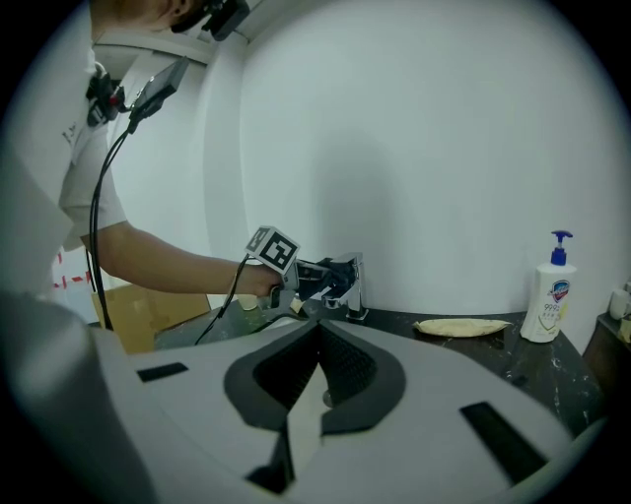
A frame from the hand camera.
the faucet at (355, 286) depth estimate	337 mm
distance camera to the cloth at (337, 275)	334 mm
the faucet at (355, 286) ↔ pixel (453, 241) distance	264 mm
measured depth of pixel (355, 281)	340 mm
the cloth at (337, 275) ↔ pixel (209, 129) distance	888 mm
